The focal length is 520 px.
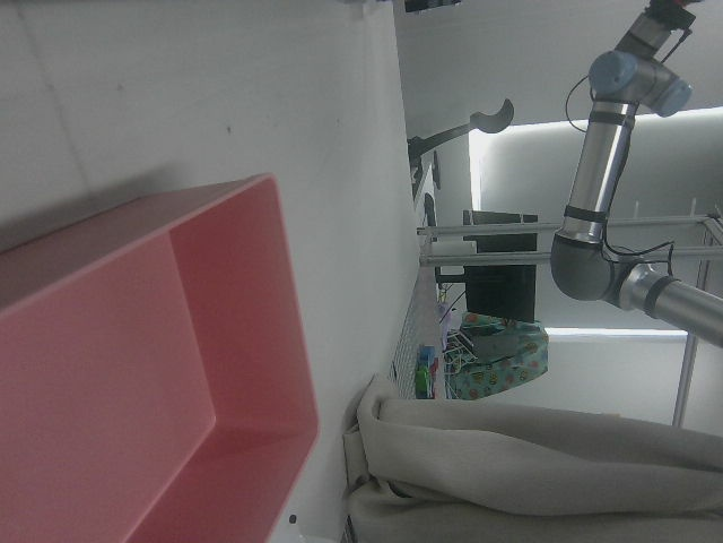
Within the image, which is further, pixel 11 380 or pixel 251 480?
pixel 251 480

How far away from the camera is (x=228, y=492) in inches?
16.02

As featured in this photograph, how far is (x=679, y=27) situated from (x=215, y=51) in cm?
95.7

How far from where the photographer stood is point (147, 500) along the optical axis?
1.296 feet

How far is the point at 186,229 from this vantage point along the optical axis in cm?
41.9

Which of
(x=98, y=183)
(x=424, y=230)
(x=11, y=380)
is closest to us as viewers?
(x=11, y=380)

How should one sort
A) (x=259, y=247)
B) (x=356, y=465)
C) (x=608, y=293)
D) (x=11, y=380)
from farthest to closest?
(x=608, y=293) → (x=356, y=465) → (x=259, y=247) → (x=11, y=380)

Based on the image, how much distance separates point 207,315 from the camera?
44.7 centimetres

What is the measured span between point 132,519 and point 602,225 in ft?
3.15

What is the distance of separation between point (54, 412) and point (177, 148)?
0.23m

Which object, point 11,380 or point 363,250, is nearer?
point 11,380

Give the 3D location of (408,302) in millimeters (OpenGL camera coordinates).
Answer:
(124, -94, -1461)

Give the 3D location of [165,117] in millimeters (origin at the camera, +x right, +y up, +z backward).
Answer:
(-163, 125, -429)

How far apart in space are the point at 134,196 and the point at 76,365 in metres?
0.13

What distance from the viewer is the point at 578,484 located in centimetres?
78.7

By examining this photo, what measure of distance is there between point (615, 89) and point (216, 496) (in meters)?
0.95

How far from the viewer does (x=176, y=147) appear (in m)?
0.44

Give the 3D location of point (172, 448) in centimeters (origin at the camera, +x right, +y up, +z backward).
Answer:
(-15.6, -14.6, -42.5)

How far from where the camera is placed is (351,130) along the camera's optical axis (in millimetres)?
957

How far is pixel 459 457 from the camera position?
2.663 ft

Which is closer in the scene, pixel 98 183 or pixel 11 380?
pixel 11 380

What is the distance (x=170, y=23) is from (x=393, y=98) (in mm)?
943

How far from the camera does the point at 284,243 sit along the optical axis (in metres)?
0.41
